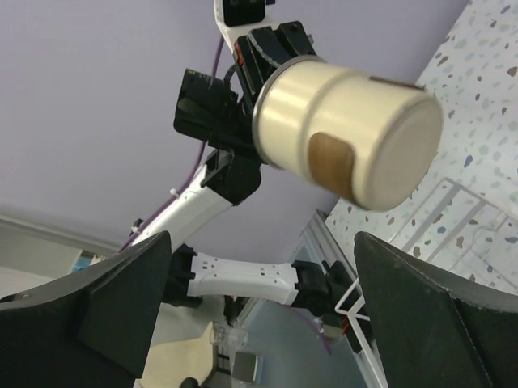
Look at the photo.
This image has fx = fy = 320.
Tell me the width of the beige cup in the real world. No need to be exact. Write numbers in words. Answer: Six centimetres
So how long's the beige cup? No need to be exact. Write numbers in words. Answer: Ten centimetres
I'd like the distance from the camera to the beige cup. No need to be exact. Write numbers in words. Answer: Fourteen centimetres
